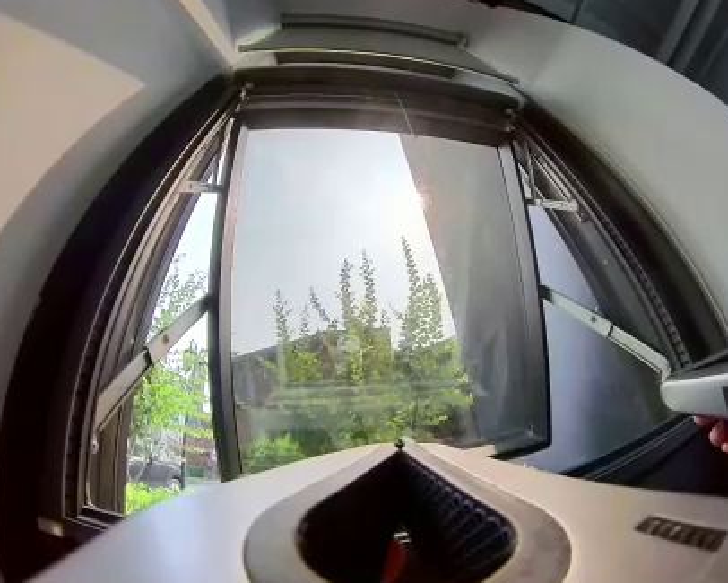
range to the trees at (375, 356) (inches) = 20.1
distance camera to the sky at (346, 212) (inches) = 22.2
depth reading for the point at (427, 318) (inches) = 21.1
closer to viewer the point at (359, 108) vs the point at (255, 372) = point at (255, 372)
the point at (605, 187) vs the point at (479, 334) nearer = point at (605, 187)
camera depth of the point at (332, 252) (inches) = 21.4
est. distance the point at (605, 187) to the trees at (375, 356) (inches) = 21.3
